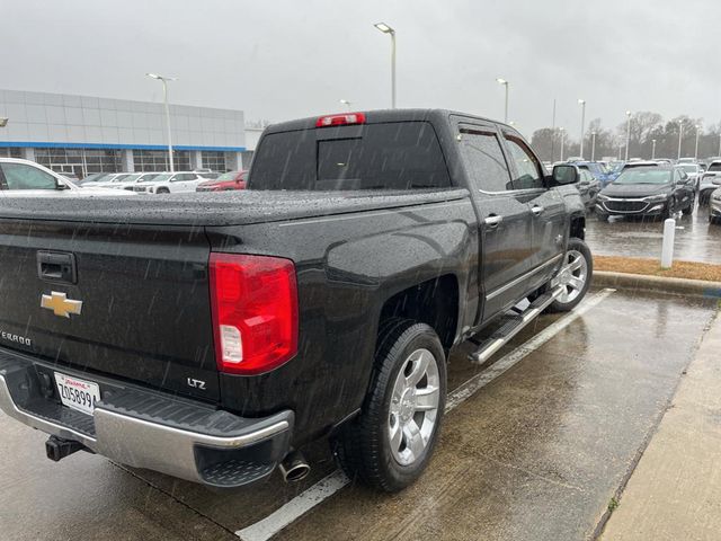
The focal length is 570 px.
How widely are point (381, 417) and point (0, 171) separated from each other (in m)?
9.22

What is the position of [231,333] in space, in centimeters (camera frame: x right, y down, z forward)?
(-47, 23, 210)

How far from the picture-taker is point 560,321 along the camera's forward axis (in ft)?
20.1

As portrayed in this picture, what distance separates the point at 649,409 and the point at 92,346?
3520 millimetres

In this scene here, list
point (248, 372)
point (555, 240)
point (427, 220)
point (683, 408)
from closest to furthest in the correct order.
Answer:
point (248, 372), point (427, 220), point (683, 408), point (555, 240)

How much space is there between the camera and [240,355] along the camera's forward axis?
2.11 metres

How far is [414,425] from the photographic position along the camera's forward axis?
313 centimetres

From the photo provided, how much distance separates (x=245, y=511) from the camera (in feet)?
9.57

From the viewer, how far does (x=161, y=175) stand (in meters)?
31.3

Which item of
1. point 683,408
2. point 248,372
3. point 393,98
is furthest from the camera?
point 393,98

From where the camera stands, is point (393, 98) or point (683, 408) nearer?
point (683, 408)

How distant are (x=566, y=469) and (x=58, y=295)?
2777 millimetres

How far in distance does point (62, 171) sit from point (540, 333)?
51103mm

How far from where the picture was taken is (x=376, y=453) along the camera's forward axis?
2768 millimetres

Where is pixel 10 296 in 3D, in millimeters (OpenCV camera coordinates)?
(-1712, 130, 2793)

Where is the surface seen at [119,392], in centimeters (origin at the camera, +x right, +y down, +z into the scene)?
(-102, 52, 242)

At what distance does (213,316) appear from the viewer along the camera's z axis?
6.95 ft

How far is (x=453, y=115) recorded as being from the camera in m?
3.97

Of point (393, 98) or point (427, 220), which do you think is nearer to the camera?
point (427, 220)

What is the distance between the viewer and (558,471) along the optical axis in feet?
10.4

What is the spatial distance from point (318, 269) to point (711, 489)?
2.38 m

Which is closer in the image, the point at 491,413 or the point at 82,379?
the point at 82,379

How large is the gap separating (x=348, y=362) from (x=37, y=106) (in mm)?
54401
